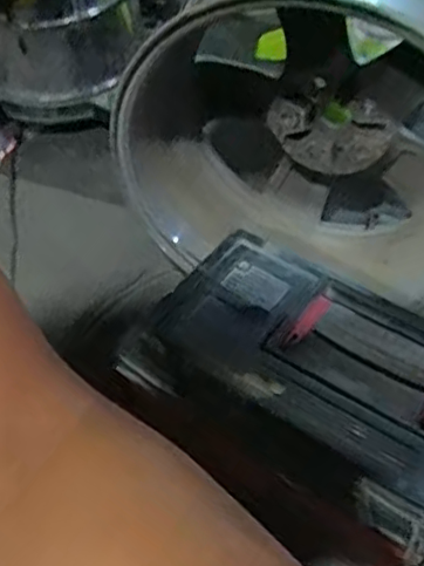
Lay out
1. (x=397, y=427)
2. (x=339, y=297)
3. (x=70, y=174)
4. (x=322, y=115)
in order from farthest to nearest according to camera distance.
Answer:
(x=70, y=174), (x=322, y=115), (x=339, y=297), (x=397, y=427)

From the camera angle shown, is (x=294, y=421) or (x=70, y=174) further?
(x=70, y=174)

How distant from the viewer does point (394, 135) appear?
817 millimetres

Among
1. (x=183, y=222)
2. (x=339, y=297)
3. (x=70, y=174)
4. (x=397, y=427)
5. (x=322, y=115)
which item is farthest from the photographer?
(x=70, y=174)

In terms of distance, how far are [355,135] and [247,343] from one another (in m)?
0.347

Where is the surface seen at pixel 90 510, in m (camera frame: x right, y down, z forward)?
(-0.038, 0.071, 0.211)

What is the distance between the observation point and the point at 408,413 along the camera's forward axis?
22.19 inches

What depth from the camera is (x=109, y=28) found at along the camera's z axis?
1.124 m

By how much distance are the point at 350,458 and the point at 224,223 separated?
0.453 m

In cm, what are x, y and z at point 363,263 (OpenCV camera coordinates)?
(21.1, -2.7, 93.4)

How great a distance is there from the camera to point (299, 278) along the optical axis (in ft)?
2.200

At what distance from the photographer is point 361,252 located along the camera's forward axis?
3.089 ft

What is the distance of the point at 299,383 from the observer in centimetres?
58.8

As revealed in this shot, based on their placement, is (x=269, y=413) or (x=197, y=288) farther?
(x=197, y=288)

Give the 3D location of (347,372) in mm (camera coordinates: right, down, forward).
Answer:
(122, 80, 602)

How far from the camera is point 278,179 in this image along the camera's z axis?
101.4cm

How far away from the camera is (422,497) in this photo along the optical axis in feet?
1.663

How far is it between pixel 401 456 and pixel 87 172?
804 mm

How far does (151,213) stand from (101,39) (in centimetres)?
43.6

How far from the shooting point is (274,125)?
2.869 feet

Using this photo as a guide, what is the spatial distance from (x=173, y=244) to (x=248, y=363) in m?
0.311

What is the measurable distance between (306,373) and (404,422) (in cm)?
9.4

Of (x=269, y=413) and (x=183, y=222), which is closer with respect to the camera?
(x=269, y=413)
